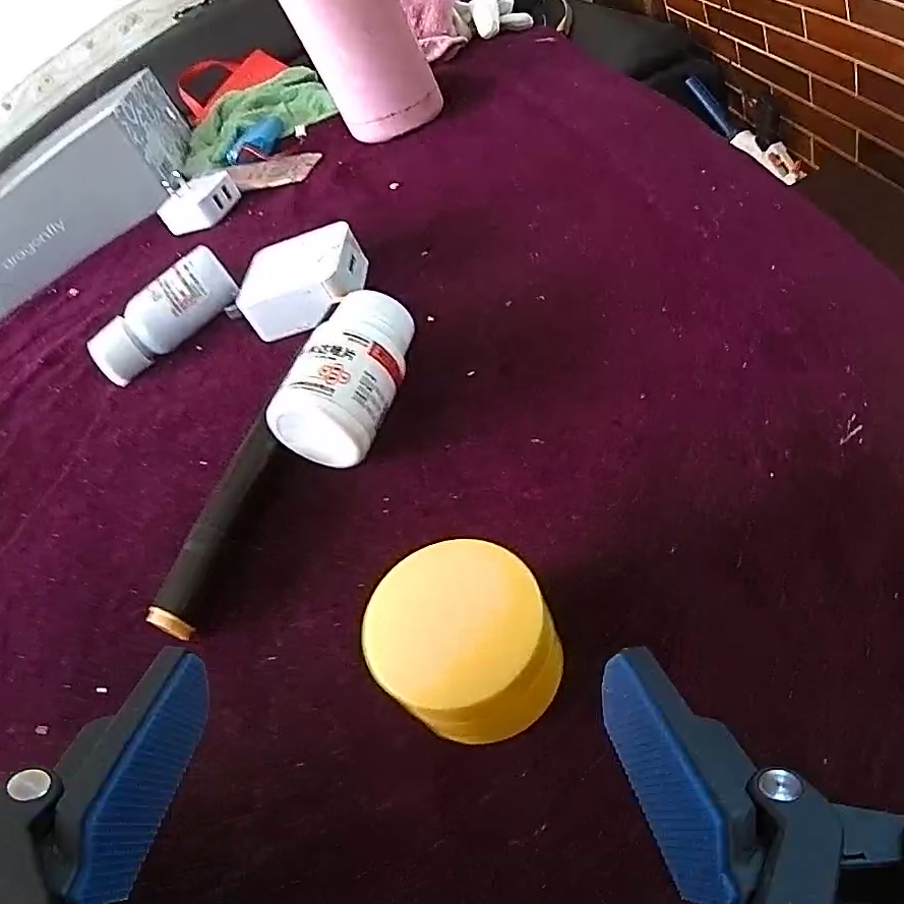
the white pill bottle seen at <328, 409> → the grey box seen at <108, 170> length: 37.9 cm
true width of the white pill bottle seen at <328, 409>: 3.4 cm
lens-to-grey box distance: 40.2 cm
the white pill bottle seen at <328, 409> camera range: 18.2 cm
